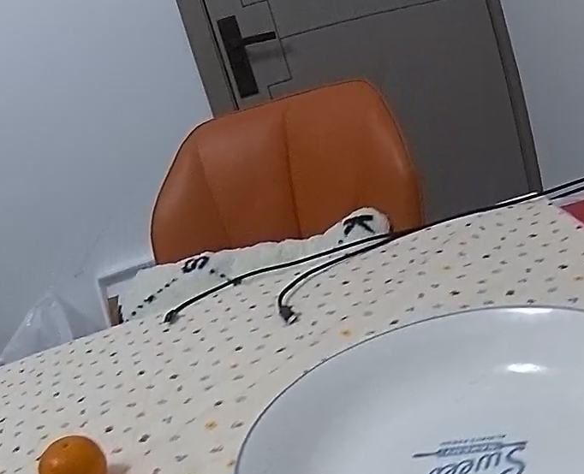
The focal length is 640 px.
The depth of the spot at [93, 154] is 1.84 m.
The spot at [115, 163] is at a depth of 1.85 m.
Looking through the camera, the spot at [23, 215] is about 1.87 m away.
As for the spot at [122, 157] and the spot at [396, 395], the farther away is the spot at [122, 157].
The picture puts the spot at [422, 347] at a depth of 0.35 m.
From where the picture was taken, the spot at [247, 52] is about 1.77 m away.
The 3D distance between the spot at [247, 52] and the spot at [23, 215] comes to 0.83 m.
